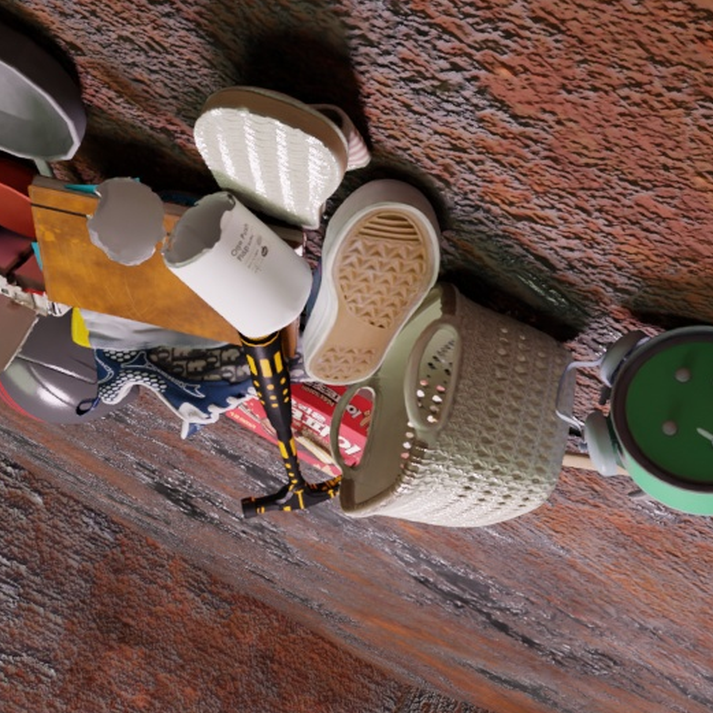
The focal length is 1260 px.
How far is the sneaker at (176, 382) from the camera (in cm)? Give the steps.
Edges: (73, 328), (249, 371)
Physical size parallel to the image plane ≈ 17.2 cm
Size in the image = √((249 - 73)² + (371 - 328)²) = 181 px
Depth = focal length × physical size / size in the image = 1260 × 17.2 / 181 = 119.7 cm
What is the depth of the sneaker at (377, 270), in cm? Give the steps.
Edges: (395, 180), (345, 385)
Physical size parallel to the image plane ≈ 16.4 cm
Size in the image = √((395 - 345)² + (385 - 180)²) = 211 px
Depth = focal length × physical size / size in the image = 1260 × 16.4 / 211 = 97.9 cm
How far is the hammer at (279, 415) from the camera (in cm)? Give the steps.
Edges: (279, 331), (278, 511)
Physical size parallel to the image plane ≈ 16.6 cm
Size in the image = √((279 - 278)² + (511 - 331)²) = 180 px
Depth = focal length × physical size / size in the image = 1260 × 16.6 / 180 = 116.2 cm
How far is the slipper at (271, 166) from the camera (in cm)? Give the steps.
Edges: (203, 104), (366, 165)
Physical size parallel to the image plane ≈ 12.1 cm
Size in the image = √((366 - 203)² + (165 - 104)²) = 174 px
Depth = focal length × physical size / size in the image = 1260 × 12.1 / 174 = 87.6 cm
